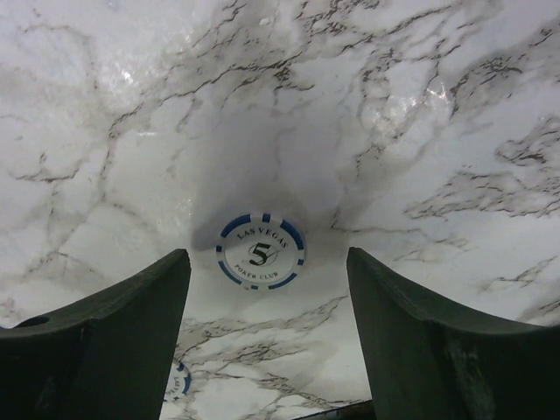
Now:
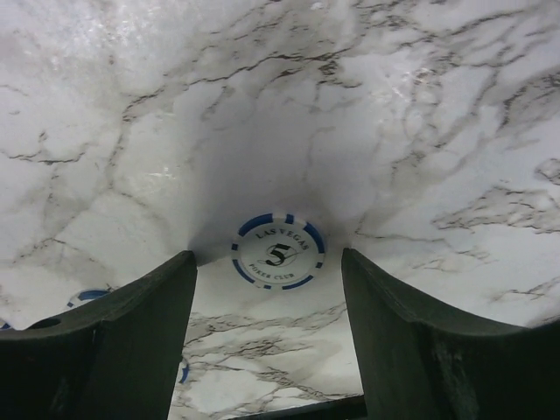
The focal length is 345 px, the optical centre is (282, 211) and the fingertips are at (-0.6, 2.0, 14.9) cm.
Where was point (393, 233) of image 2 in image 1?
[368, 225]
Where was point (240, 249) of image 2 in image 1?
[224, 250]
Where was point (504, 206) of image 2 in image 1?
[472, 191]
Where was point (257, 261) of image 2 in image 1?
[241, 261]
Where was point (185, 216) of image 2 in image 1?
[171, 222]
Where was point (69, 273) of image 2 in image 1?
[73, 284]
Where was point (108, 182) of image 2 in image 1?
[101, 195]
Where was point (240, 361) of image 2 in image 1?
[239, 368]
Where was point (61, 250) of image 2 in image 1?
[64, 263]
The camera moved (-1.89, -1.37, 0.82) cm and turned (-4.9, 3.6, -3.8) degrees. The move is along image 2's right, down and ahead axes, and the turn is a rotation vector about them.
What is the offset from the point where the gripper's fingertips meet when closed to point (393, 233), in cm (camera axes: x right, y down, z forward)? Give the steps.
Match in image 1: (368, 225)
Lens distortion: small
Corrected for the turn = (368, 225) rotated by (4.9, -3.6, 3.8) degrees = (345, 200)
Shift in x = 345 - 393 = -48 px
Pixels from centre = 345 - 282 = 63 px
Depth = (focal length * move right - pixels from centre * move ahead) / shift = (345 * (-1.89) - 63 * 0.82) / (-48) = (-652.05 - 51.66) / (-48) = -703.71 / (-48) = 14.7 cm
Right of the camera = (x - centre x) * depth / focal length = (393 - 282) * 14.7 / 345 = 4.7 cm
Down from the camera = (y - centre y) * depth / focal length = (233 - 211) * 14.7 / 345 = 0.9 cm
Offset = (right, down, depth) - fingertips = (4.7, 0.9, 14.7) - (-0.6, 2.0, 14.9) = (5.3, -1.1, -0.2) cm
Is that point where the fingertips would close? no
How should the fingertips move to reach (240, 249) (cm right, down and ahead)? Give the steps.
Match in image 1: (224, 250)
Lens distortion: small
Corrected for the turn = (224, 250) rotated by (4.9, -3.6, 3.8) degrees = (200, 216)
Shift in x = 200 - 240 = -40 px
Pixels from centre = 200 - 282 = -82 px
Depth = (focal length * move right - pixels from centre * move ahead) / shift = (345 * (-1.89) - (-82) * 0.82) / (-40) = (-652.05 - (-67.24)) / (-40) = -584.81 / (-40) = 14.6 cm
Right of the camera = (x - centre x) * depth / focal length = (240 - 282) * 14.6 / 345 = -1.8 cm
Down from the camera = (y - centre y) * depth / focal length = (249 - 211) * 14.6 / 345 = 1.6 cm
Offset = (right, down, depth) - fingertips = (-1.8, 1.6, 14.6) - (-0.6, 2.0, 14.9) = (-1.2, -0.4, -0.3) cm
Is that point where the fingertips would close? yes
